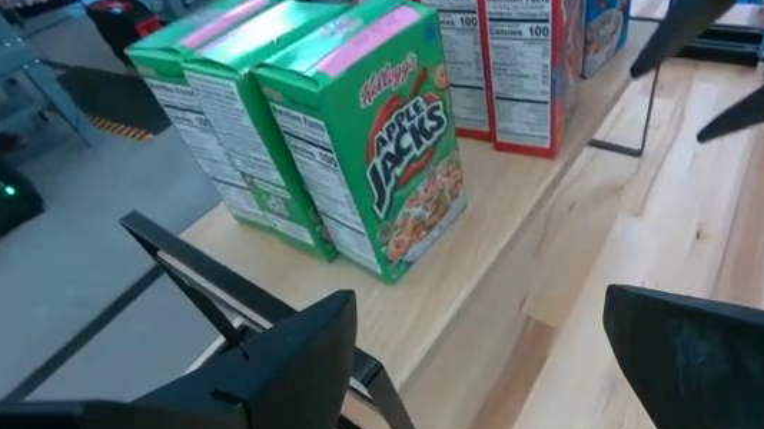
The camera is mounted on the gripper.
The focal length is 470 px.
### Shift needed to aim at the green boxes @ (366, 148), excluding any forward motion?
4.1 cm to the left, 1.9 cm up

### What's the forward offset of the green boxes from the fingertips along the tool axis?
10.6 cm

